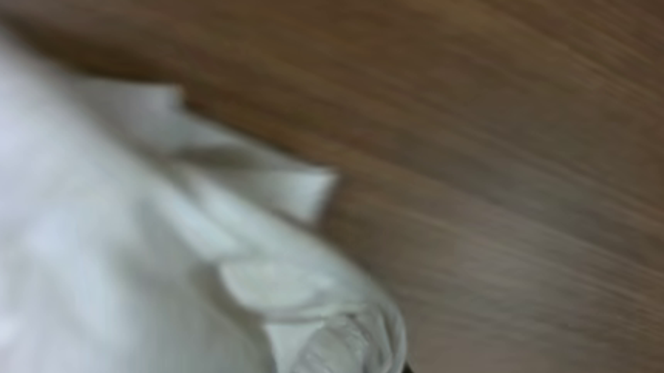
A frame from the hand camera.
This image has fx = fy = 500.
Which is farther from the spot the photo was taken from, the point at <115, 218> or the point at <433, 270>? The point at <433, 270>
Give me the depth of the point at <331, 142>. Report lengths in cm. 17.0 cm
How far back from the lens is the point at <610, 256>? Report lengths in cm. 20.7 cm
